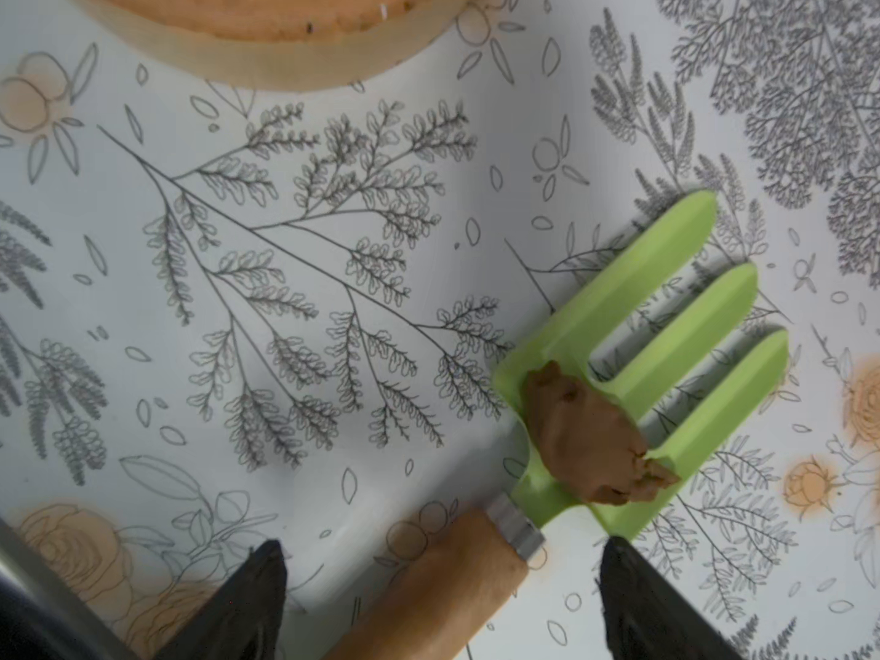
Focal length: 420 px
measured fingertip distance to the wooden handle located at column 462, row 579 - 0.8 inches
